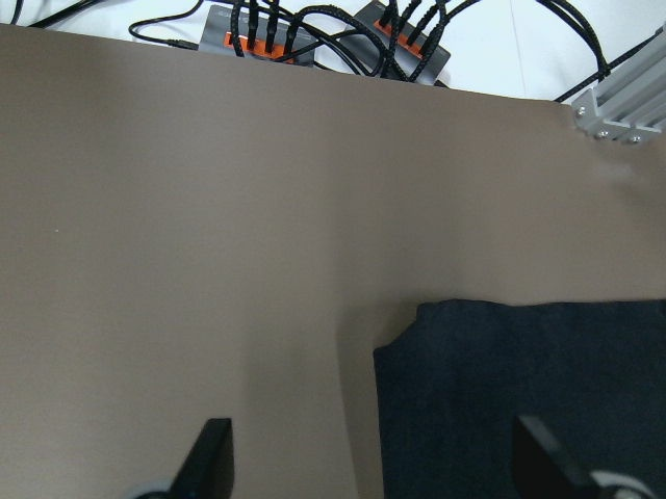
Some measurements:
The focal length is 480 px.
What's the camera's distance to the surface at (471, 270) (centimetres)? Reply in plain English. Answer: Close to 33.0 cm.
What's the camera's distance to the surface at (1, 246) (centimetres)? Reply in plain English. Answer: Close to 26.0 cm.
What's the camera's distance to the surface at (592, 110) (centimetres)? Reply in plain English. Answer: Close to 37.2 cm.
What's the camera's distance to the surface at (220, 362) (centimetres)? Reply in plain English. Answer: Close to 26.7 cm.
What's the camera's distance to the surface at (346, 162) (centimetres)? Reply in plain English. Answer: Close to 33.1 cm.
